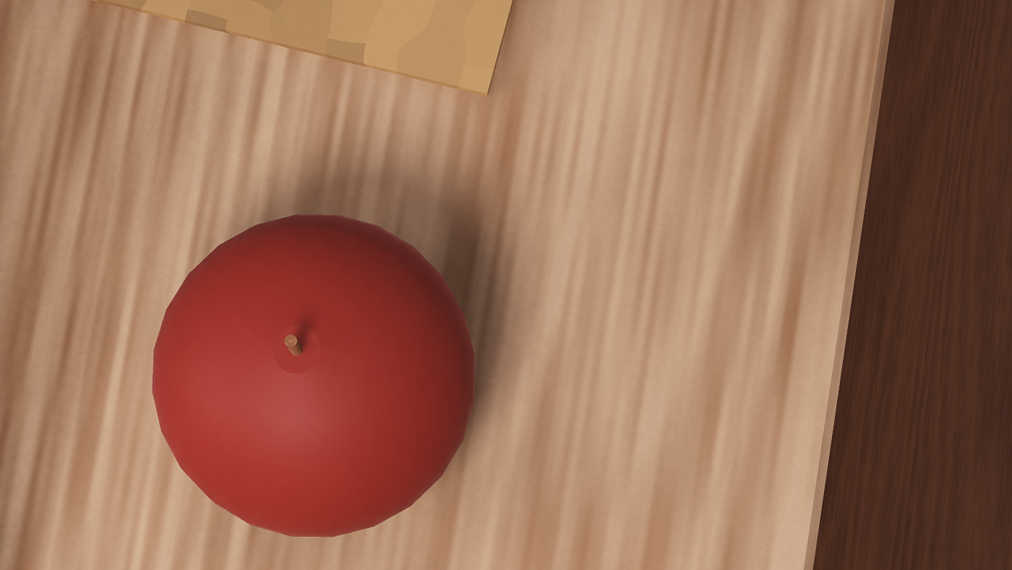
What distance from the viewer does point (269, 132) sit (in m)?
0.758

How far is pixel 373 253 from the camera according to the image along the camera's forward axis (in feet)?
2.290

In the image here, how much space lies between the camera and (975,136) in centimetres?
171.0

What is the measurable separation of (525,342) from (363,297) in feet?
0.216

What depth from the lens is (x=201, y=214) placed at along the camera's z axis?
75.5 cm

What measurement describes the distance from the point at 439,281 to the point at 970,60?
3.430 feet

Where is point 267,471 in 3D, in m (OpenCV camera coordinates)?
(-0.048, 0.038, 0.689)

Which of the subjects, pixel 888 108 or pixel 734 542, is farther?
pixel 888 108

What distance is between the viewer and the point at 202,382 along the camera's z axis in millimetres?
690

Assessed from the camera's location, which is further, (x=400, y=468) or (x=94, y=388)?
(x=94, y=388)

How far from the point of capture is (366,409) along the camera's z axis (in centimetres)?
68.6

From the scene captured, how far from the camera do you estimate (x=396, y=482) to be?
69.6 cm

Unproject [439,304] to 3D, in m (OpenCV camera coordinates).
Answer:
(-0.014, 0.004, 0.701)

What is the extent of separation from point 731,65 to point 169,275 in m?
0.132

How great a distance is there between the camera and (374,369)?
27.00 inches

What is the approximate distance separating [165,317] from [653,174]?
11.6cm

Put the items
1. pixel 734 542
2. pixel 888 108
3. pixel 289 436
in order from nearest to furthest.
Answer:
pixel 289 436 < pixel 734 542 < pixel 888 108

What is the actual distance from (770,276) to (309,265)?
0.111m

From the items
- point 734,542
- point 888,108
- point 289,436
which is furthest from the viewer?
point 888,108

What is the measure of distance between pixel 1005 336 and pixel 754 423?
3.182ft

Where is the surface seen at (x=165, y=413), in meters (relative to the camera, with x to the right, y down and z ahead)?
(-0.070, 0.026, 0.701)

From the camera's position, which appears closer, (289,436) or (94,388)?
(289,436)

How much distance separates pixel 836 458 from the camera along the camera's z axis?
1.683 meters
